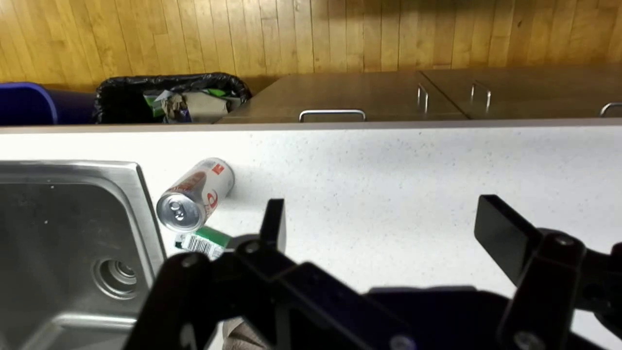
Give the 3D distance separating the surface at 526,18 and the white tabletop at 379,218. Answer in cm. Return JSON. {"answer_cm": 101.3}
Can you tell how far the surface at 517,83 is from the camera? Answer in cm. Return JSON. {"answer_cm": 79.9}
Is the white tabletop at 379,218 more than 20 cm from where the picture was taken? Return JSON. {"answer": true}
Looking at this photo, what's the depth of the surface at 55,159? Answer in cm. Return JSON. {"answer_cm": 51.8}
Is the surface at 575,169 or is the surface at 526,18 the farther one from the camera? Return JSON. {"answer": "surface at 526,18"}
